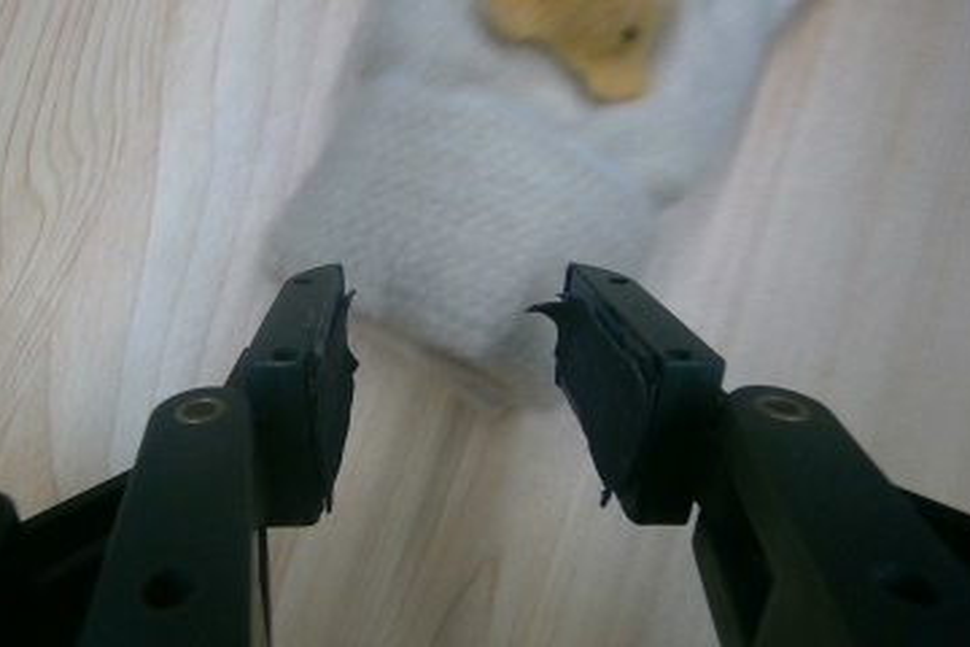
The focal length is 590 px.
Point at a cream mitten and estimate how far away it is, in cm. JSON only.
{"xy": [489, 179], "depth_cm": 14.4}
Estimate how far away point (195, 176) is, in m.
0.165
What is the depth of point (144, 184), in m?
0.165
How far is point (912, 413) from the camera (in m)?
0.150
